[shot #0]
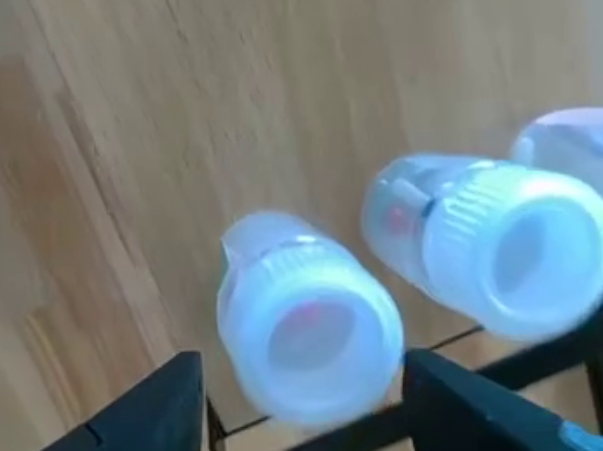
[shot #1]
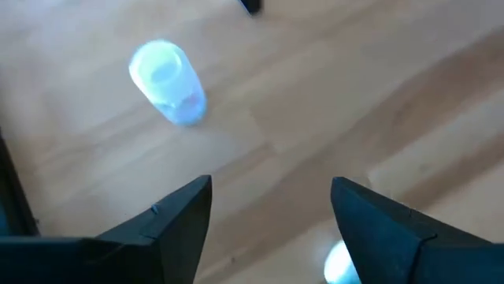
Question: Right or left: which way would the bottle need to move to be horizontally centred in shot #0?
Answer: Left

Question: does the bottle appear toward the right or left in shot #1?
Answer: Left

